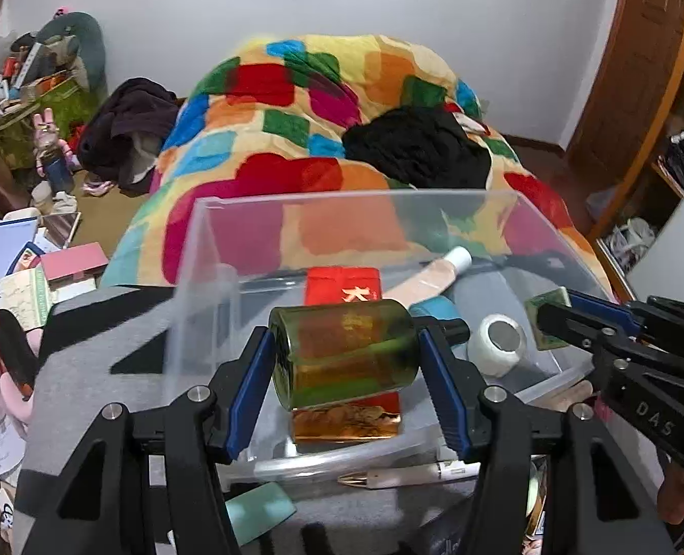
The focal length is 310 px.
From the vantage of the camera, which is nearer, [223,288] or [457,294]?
[223,288]

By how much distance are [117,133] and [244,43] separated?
3.220ft

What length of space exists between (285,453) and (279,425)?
18mm

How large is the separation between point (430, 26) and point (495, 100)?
686 mm

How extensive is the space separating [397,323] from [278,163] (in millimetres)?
397

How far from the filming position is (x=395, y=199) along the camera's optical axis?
0.21 metres

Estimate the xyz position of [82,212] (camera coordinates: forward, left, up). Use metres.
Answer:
(0.609, 0.699, 0.158)

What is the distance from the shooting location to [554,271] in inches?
7.98

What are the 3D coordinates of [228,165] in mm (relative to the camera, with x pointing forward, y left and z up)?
(440, 177, 171)

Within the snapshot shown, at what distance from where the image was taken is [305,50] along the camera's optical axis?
24.57 inches

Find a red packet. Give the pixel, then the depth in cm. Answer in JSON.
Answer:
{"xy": [343, 284], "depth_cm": 22.2}

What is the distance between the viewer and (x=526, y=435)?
0.06m

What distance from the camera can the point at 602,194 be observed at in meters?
1.29

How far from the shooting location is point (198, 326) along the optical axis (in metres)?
0.15

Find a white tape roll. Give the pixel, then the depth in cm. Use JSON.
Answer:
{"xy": [497, 342], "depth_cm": 19.4}

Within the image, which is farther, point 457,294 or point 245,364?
point 457,294

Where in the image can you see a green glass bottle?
(343, 353)

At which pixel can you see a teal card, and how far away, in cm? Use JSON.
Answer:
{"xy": [258, 511], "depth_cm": 11.9}

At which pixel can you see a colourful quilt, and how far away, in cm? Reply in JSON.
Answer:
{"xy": [328, 130], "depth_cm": 62.8}

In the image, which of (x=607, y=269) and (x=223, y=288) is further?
(x=607, y=269)

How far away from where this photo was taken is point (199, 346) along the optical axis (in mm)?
142

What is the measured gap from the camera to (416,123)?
0.61 metres

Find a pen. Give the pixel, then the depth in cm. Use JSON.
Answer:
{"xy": [408, 475], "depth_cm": 13.7}
